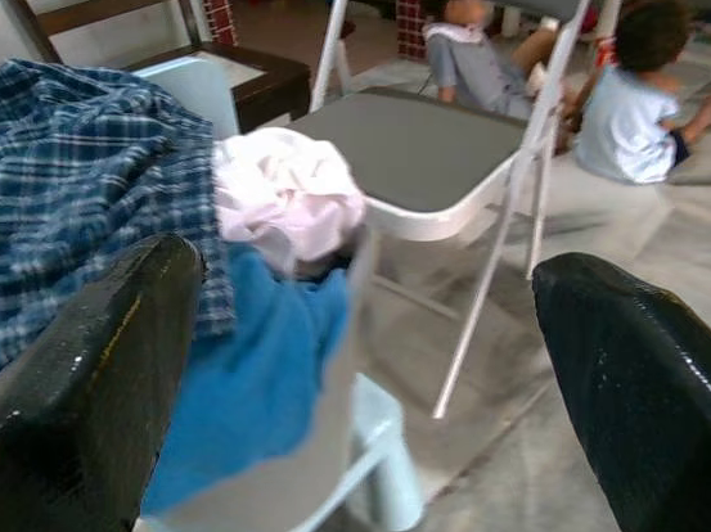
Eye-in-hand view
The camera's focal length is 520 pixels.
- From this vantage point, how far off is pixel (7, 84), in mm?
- About 440 mm
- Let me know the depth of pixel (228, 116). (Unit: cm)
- About 62.7 cm
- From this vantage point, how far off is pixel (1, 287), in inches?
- About 11.0 in
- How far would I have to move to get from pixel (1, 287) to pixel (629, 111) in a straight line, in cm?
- About 139.8 cm
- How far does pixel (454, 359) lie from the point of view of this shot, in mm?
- About 891 mm
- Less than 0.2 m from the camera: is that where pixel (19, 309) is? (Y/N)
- N
